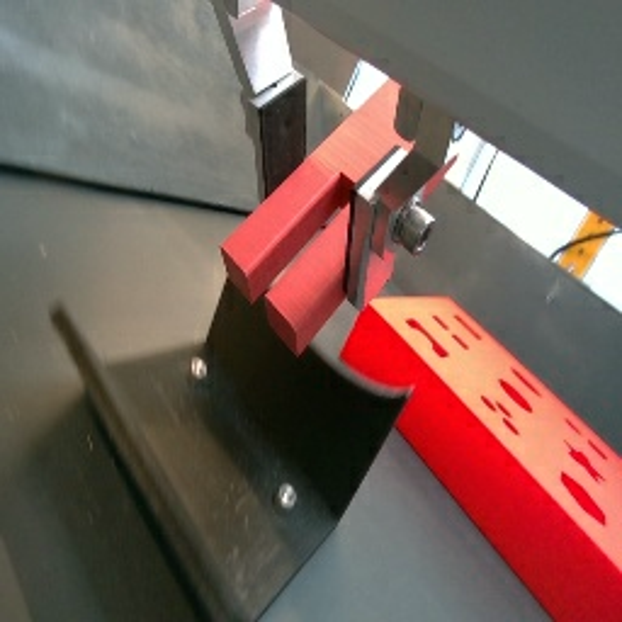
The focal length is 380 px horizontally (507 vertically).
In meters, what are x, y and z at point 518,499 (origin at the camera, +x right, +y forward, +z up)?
(0.149, 0.260, -0.098)

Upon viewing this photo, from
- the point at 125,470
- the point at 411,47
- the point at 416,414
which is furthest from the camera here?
the point at 416,414

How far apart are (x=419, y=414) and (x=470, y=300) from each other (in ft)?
1.029

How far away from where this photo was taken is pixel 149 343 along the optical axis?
0.762 feet

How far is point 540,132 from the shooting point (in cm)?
6.0

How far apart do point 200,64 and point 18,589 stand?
1.415 feet

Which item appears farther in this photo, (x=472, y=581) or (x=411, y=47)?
(x=472, y=581)

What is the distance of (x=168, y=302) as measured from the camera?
0.271 meters

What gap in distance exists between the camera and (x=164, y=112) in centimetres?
39.1

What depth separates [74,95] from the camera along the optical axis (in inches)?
12.49

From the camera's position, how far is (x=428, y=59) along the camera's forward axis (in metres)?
0.069

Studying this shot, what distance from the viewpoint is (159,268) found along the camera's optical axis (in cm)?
29.5

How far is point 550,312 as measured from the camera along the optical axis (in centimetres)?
51.6

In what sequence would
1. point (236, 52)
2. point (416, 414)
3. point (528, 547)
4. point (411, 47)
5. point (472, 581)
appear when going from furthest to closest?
point (416, 414) → point (528, 547) → point (472, 581) → point (236, 52) → point (411, 47)

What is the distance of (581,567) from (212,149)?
0.437 metres

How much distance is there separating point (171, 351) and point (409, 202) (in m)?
0.167

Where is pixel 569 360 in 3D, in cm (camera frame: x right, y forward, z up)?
(35.4, 49.9, -5.0)

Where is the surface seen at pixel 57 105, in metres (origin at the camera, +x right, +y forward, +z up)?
(-0.201, 0.305, 0.125)

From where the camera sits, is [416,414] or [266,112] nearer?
[266,112]

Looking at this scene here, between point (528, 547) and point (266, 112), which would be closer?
point (266, 112)

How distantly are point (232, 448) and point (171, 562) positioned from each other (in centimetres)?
5.4

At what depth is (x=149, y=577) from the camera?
0.474ft

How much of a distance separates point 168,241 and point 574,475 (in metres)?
0.364
